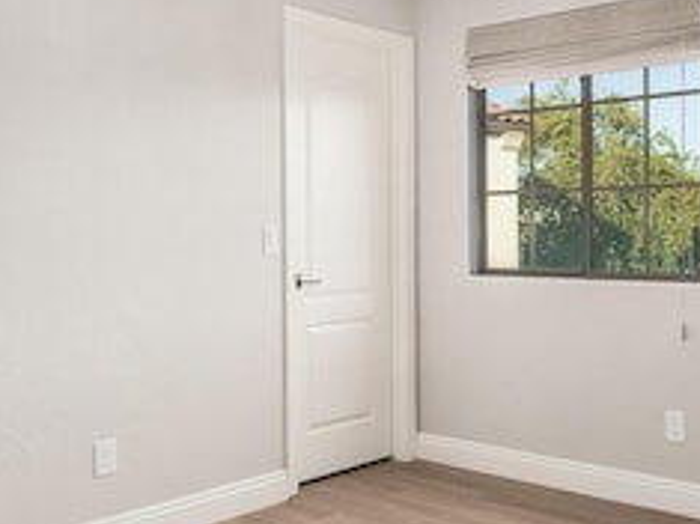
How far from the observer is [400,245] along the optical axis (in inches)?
181

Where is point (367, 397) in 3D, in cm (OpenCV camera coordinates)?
(11, 69, 452)

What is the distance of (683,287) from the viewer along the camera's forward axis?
11.8ft

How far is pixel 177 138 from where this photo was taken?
3.60m

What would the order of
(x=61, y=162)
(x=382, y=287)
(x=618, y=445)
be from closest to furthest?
1. (x=61, y=162)
2. (x=618, y=445)
3. (x=382, y=287)

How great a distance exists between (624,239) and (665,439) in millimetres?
902

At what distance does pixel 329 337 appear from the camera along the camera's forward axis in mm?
4319

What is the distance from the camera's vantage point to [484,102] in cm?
444

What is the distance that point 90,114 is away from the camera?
3333mm

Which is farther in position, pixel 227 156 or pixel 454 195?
pixel 454 195

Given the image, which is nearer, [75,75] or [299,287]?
[75,75]

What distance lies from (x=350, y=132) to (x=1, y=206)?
180 cm

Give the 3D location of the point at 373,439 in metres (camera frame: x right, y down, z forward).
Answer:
(0.14, 0.91, 4.56)

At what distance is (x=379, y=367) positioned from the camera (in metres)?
4.57

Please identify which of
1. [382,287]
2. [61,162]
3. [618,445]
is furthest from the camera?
[382,287]

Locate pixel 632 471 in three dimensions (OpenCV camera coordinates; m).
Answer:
(1.25, 0.92, 3.79)

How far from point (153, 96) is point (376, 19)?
4.53 ft

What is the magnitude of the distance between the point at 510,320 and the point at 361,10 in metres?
1.70

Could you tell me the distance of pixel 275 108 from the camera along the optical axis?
395 centimetres

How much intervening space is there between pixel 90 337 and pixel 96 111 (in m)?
0.84

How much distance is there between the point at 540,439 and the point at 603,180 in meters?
1.26

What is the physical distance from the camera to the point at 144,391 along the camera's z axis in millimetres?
3518
